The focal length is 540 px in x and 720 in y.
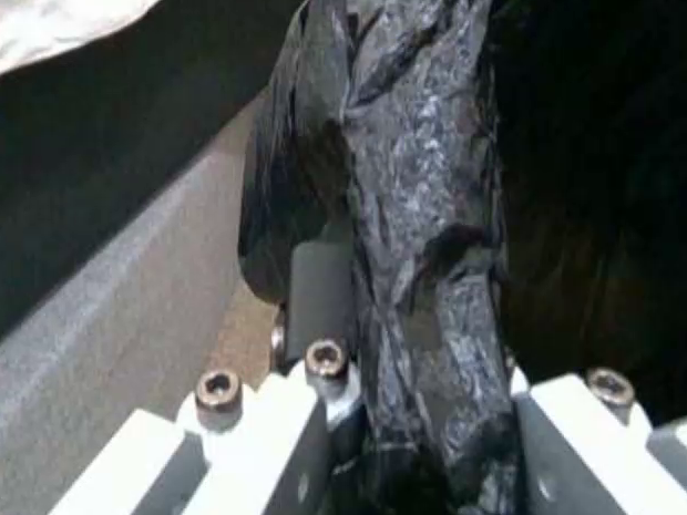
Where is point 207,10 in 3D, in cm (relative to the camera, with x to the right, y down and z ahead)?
(-11.3, -15.4, 44.0)

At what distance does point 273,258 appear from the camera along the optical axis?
0.167 meters

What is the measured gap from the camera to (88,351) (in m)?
0.352

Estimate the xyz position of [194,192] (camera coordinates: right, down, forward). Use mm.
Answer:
(-137, -45, 490)

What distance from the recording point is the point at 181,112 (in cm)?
44.1

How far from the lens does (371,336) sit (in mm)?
91

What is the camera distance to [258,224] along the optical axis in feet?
0.550

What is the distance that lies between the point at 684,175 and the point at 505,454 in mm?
135

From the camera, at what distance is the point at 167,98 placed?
1.372 feet

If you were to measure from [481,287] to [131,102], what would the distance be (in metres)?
0.345

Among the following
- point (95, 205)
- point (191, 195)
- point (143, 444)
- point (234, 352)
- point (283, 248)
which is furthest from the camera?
point (234, 352)

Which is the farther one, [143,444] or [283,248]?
[283,248]

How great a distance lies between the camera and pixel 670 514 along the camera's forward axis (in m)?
0.067

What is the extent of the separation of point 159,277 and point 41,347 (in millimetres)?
120

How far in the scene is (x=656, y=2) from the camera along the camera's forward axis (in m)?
0.147

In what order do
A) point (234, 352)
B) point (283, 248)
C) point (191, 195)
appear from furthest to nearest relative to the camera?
1. point (234, 352)
2. point (191, 195)
3. point (283, 248)

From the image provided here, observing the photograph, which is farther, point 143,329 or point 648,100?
point 143,329

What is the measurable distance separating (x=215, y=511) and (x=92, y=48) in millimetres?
316

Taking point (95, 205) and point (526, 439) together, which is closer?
point (526, 439)

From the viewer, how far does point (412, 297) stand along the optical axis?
0.090 metres

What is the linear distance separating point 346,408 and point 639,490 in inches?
1.78

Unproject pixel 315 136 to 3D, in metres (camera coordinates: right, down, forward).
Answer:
(-0.006, -0.020, 0.118)

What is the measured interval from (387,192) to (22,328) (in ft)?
1.022
